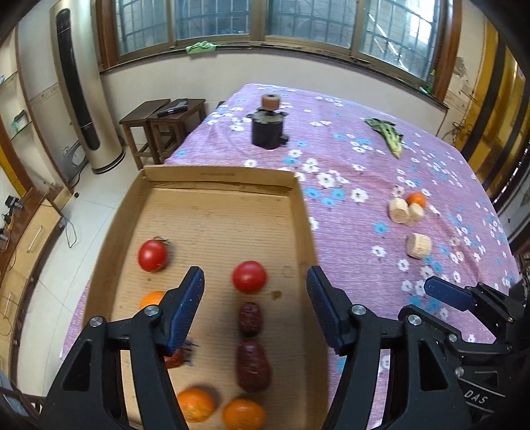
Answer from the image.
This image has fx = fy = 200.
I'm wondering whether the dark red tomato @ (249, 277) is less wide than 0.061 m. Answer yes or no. yes
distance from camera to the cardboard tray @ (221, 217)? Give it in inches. 9.4 in
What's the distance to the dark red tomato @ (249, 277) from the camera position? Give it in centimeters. 17.2 cm
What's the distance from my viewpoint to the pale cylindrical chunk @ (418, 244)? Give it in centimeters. 20.1 cm
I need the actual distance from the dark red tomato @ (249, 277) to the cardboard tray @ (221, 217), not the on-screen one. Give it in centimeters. 9.2 cm
